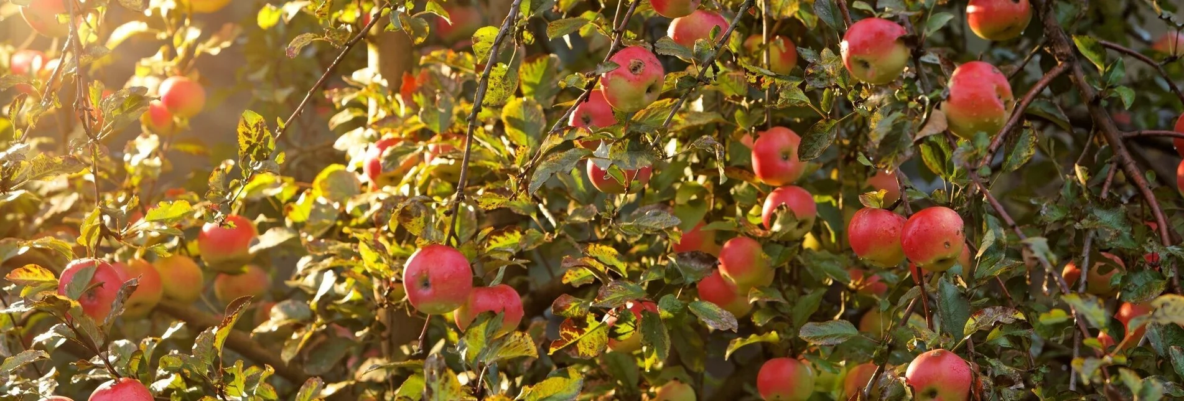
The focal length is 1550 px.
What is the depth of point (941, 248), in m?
1.463
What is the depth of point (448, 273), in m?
1.560
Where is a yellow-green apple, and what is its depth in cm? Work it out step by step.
Location: (977, 99)
Edges: (967, 137), (987, 63)
Apparent size = √((987 - 967)² + (137 - 63)²) = 77 px
Physical size ≈ 7.2 cm
Distance = focal length · physical size / apparent size = 1550 · 7.2 / 77 = 144.9 cm
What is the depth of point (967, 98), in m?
1.441
